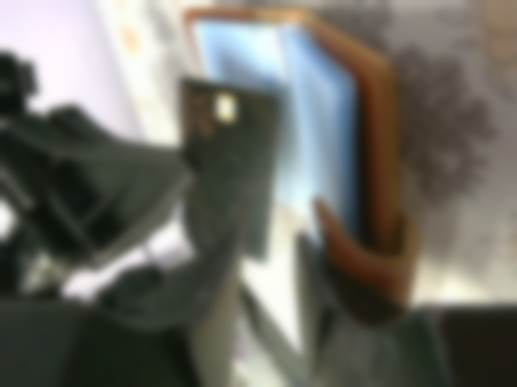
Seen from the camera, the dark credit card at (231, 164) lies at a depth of 179 mm.
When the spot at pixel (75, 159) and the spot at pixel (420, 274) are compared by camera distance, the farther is the spot at pixel (75, 159).
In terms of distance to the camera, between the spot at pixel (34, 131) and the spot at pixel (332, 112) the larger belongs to the spot at pixel (34, 131).
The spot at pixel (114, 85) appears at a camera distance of 621 mm.
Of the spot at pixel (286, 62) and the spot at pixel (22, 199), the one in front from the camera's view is the spot at pixel (286, 62).
